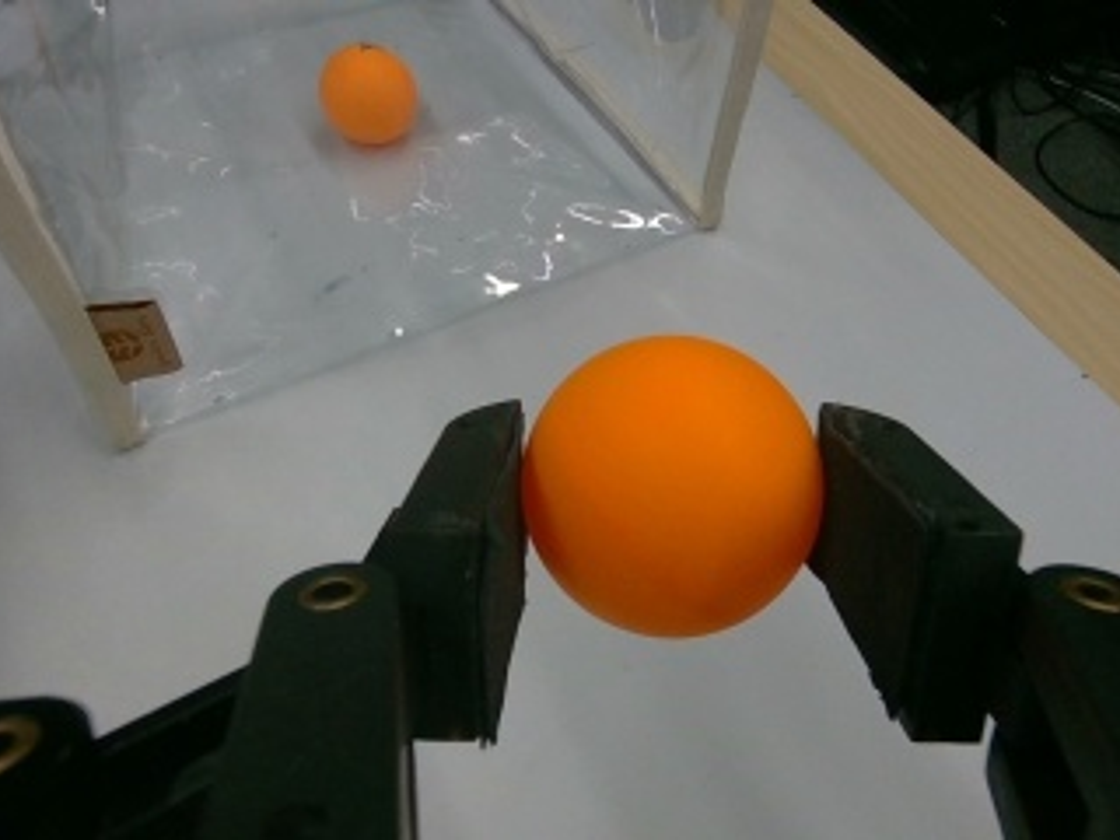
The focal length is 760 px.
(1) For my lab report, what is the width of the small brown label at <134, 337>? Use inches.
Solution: About 0.8 in.
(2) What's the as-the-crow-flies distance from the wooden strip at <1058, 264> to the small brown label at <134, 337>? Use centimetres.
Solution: About 40.9 cm.
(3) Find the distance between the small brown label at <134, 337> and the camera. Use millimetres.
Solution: About 223 mm.
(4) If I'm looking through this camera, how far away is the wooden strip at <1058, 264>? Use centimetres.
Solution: About 38.7 cm.
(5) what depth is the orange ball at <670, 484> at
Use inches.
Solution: About 3.1 in.
